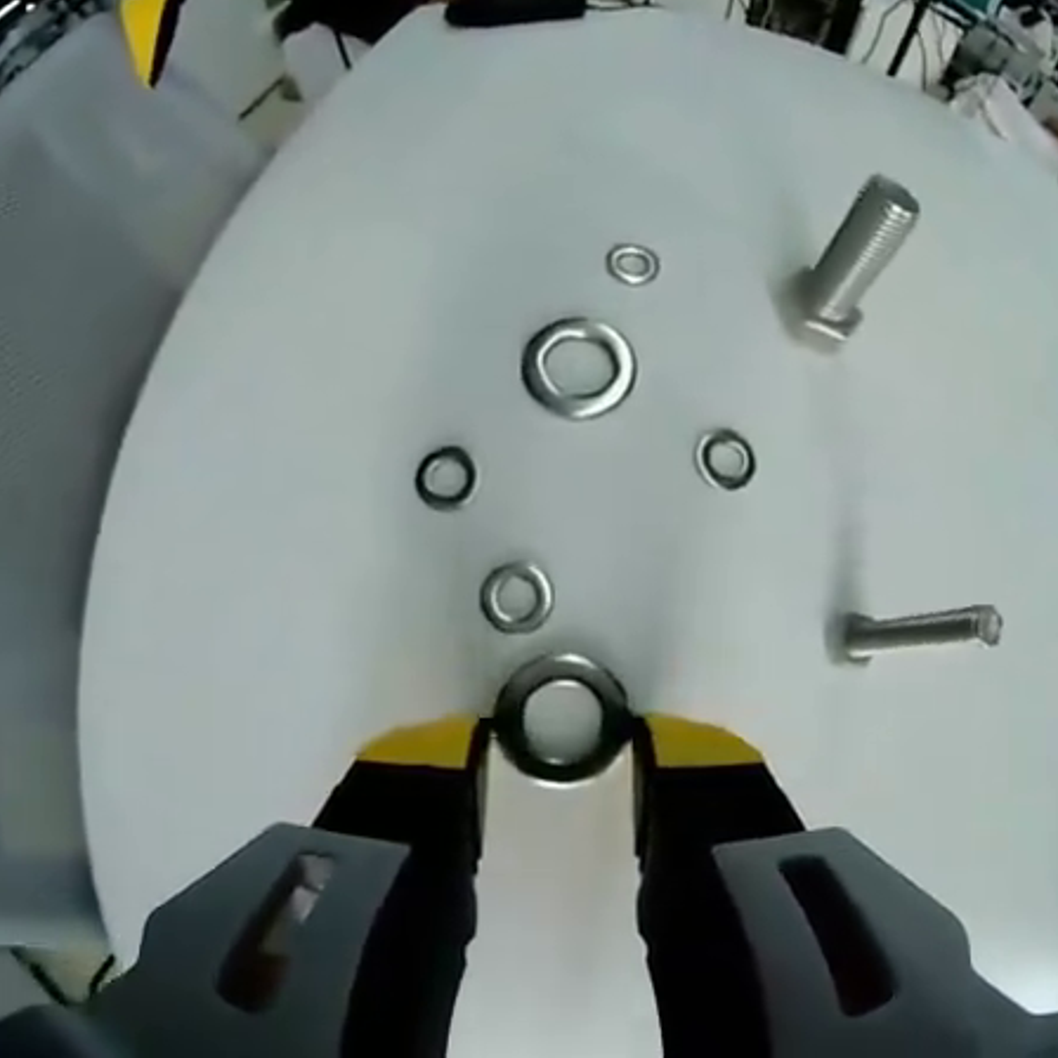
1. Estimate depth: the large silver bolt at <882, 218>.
9.8 centimetres
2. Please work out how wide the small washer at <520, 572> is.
1.9 centimetres
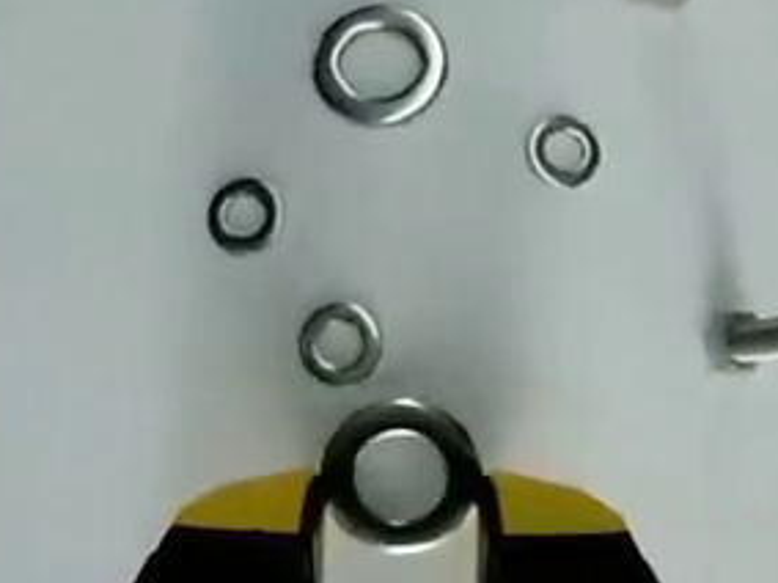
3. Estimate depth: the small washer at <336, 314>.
13.5 centimetres
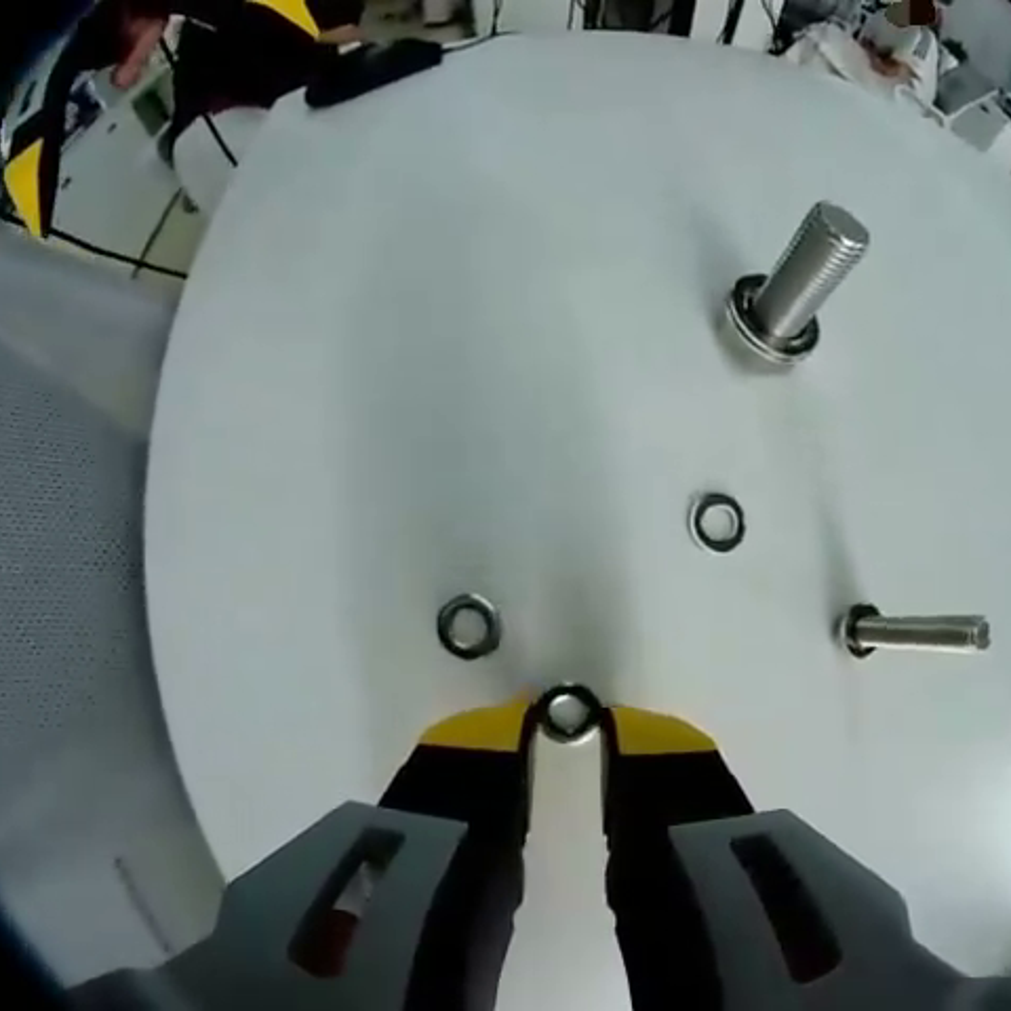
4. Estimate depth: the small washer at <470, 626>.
12.7 centimetres
